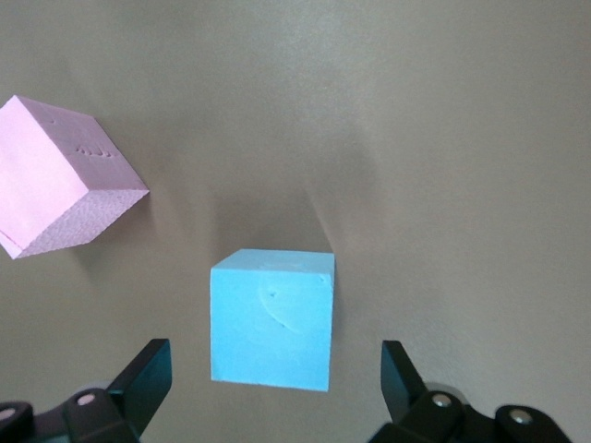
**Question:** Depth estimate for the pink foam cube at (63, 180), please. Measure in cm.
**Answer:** About 18.2 cm

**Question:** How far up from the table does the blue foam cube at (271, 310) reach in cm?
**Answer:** About 6.0 cm

